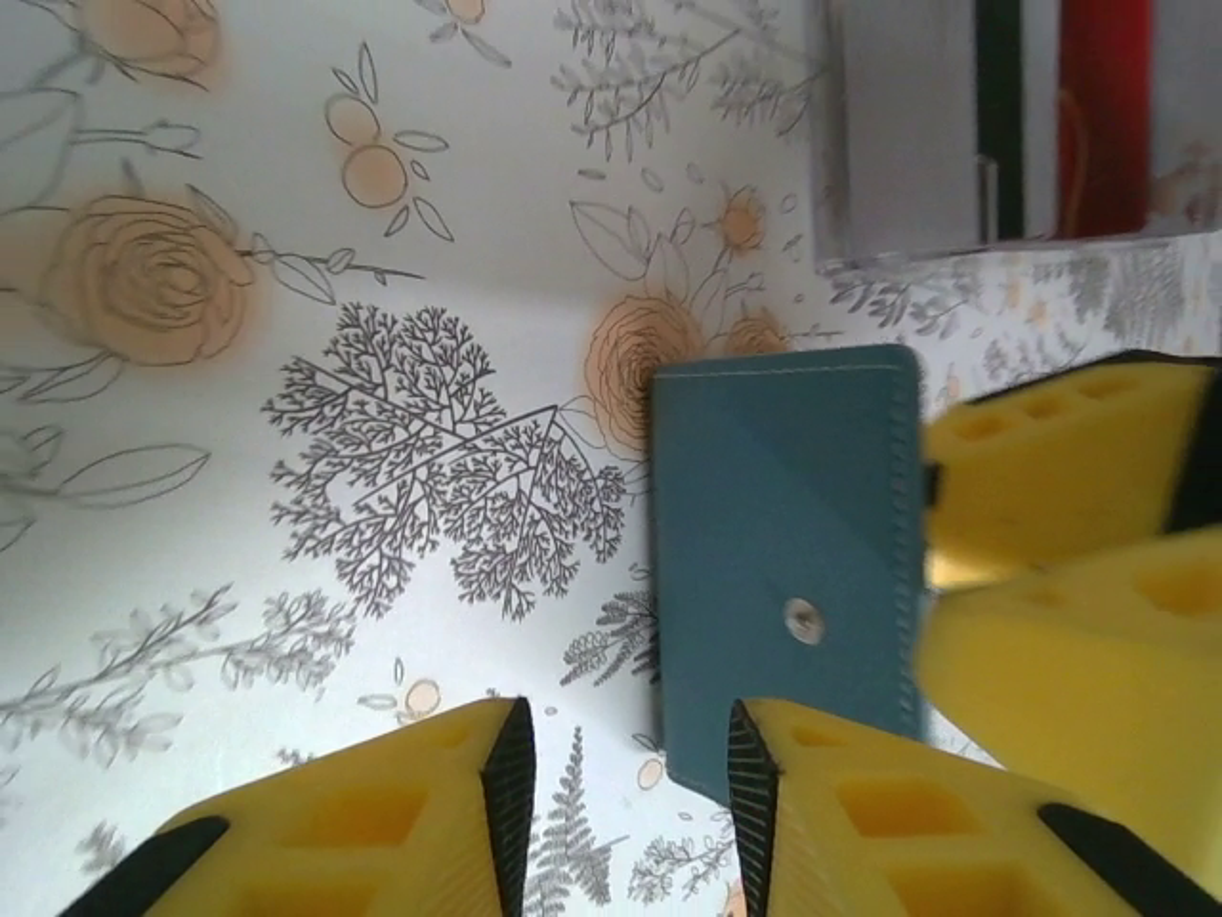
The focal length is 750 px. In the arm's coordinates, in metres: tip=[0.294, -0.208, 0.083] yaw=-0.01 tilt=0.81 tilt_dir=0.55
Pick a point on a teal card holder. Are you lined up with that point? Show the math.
Teal card holder: pixel (787, 453)
Where the gripper would land, going straight down: (393, 624)
Gap right in the picture ≈ 0.063 m
Gap up in the picture ≈ 0.032 m
Picture right, in the arm's axes = (cos(yaw), sin(yaw)) = (cos(-0.01), sin(-0.01)) = (1.000, -0.010)
Picture up, in the arm's axes = (-sin(yaw), cos(yaw)) = (0.010, 1.000)
Move = gap right × picture right + gap up × picture up = 0.063 × (1.000, -0.010) + 0.032 × (0.010, 1.000) = (0.063, 0.031) m
Goal = tip + move = (0.294, -0.208) + (0.063, 0.031) = (0.357, -0.177) m
Distance to move = √(0.063² + 0.031²) = 0.070 m
Lined up (within 0.02 m)? 0.070 ≥ 0.02, so no
